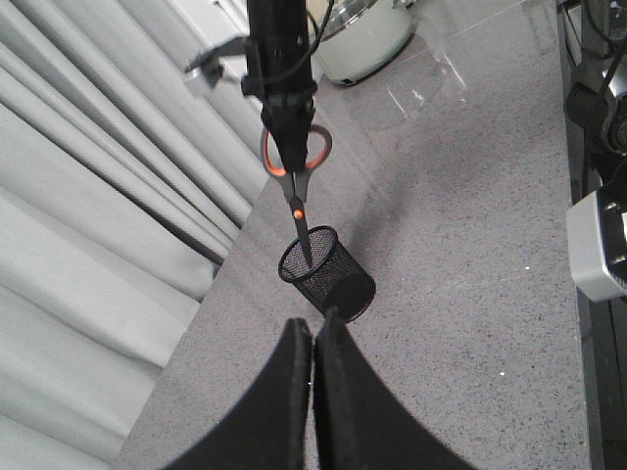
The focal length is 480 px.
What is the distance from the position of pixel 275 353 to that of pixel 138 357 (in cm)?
77.1

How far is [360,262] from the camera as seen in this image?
67.7 cm

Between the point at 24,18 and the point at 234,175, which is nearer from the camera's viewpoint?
the point at 24,18

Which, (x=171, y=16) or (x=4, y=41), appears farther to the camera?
(x=171, y=16)

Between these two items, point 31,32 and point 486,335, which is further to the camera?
point 31,32

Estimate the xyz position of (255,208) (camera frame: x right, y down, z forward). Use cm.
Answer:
(-12.5, -1.6, 102.0)

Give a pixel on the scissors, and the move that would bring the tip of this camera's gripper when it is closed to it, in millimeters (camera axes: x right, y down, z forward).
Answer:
[296,187], offset (-19, -64, 413)

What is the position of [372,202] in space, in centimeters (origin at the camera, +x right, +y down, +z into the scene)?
(9.3, -2.1, 76.5)

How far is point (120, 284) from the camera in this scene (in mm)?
759

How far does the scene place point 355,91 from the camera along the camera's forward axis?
1.14 m

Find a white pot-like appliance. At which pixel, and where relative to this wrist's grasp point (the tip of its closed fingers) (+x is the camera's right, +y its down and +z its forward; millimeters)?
(367, 40), offset (120, -422, 961)

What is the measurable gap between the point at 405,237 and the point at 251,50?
0.34 metres

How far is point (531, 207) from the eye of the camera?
55.8 cm

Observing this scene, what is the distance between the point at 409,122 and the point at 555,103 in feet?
0.86

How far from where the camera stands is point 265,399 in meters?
0.08

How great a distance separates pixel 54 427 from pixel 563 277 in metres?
0.67

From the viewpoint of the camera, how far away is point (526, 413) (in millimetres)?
403

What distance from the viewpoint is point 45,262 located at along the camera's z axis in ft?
2.26

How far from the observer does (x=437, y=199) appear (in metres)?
0.67
